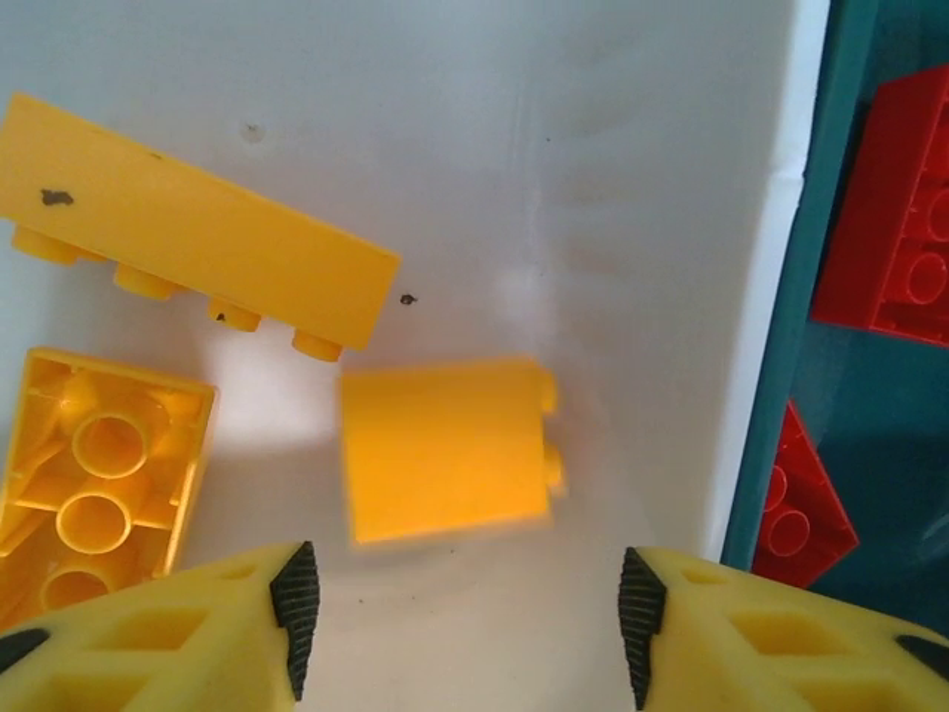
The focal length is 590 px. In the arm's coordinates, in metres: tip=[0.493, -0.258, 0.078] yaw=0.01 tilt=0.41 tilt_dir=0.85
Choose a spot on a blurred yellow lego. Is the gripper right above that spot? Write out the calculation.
Blurred yellow lego: at (445, 448)
Where the gripper would land: (437, 515)
Offset right in the image ≈ 0.001 m
Offset up in the image ≈ 0.014 m
Image right, in the arm's axes = (cos(yaw), sin(yaw)) = (cos(0.01), sin(0.01)) = (1.000, 0.010)
Image up, in the arm's axes = (-sin(yaw), cos(yaw)) = (-0.010, 1.000)
Move = offset right · image right + offset up · image up = 0.001 · (1.000, 0.010) + 0.014 · (-0.010, 1.000) = (0.001, 0.014) m
Goal = tip + move = (0.493, -0.258) + (0.001, 0.014) = (0.494, -0.244) m
Distance to move = √(0.001² + 0.014²) = 0.014 m
Lined up (within 0.02 m)? 0.014 < 0.02, so yes
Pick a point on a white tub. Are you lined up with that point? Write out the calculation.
White tub: at (593, 149)
Where the gripper would land: (437, 515)
Offset right in the image ≈ 0.039 m
Offset up in the image ≈ 0.075 m
Image right, in the arm's axes = (cos(yaw), sin(yaw)) = (cos(0.01), sin(0.01)) = (1.000, 0.010)
Image up, in the arm's axes = (-sin(yaw), cos(yaw)) = (-0.010, 1.000)
Move = offset right · image right + offset up · image up = 0.039 · (1.000, 0.010) + 0.075 · (-0.010, 1.000) = (0.038, 0.075) m
Goal = tip + move = (0.493, -0.258) + (0.038, 0.075) = (0.531, -0.183) m
Distance to move = √(0.038² + 0.075²) = 0.084 m
Lined up (within 0.02 m)? 0.084 ≥ 0.02, so no
